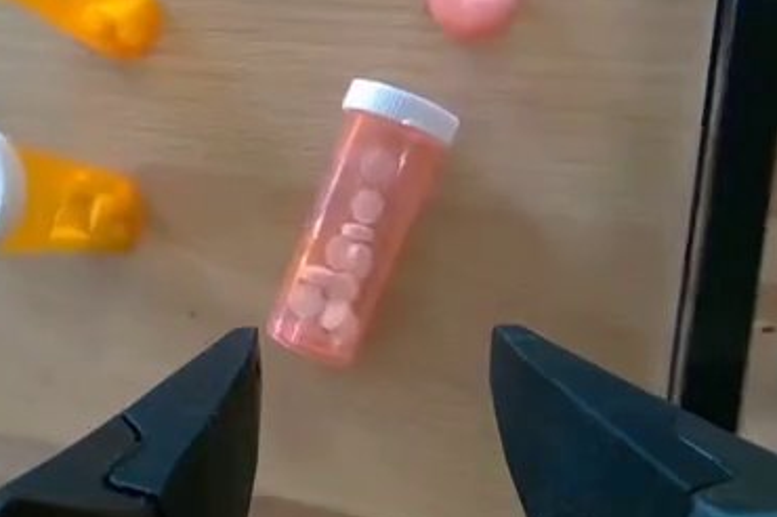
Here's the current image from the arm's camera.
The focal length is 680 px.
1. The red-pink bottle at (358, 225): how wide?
approximately 2.3cm
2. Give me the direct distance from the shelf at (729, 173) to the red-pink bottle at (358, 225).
approximately 7.7cm
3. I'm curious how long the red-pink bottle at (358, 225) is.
approximately 6.4cm
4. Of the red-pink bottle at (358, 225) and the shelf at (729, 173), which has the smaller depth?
the shelf
